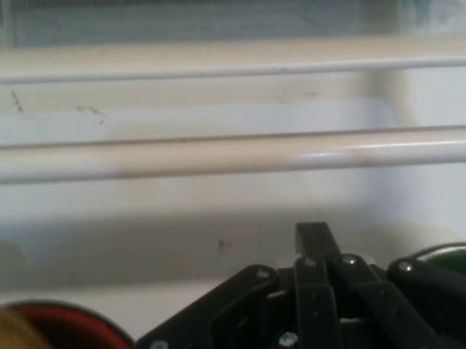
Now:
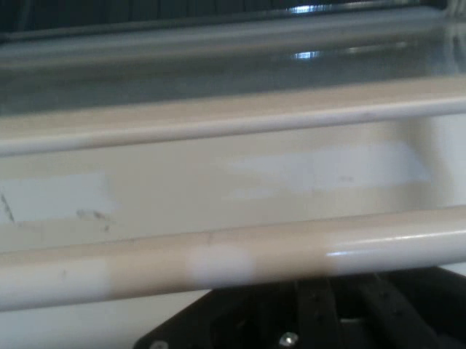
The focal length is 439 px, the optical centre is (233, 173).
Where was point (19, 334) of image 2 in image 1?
[23, 200]
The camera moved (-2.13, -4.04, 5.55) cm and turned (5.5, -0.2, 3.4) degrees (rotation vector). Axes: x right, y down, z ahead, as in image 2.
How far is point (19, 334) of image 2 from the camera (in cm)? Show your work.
In image 1: (23, 200)
Lens distortion: small
Corrected for the turn = (23, 200) rotated by (-5.5, 0.2, -3.4) degrees = (26, 255)
Parallax in y = 255 - 334 = -79 px
Pixels from centre = 255 - 173 = 82 px
Depth = (focal length * move down - pixels from centre * move ahead) / parallax = (439 * (-4.04) - 82 * 5.55) / (-79) = (-1773.56 - 455.1) / (-79) = -2228.66 / (-79) = 28.2 cm
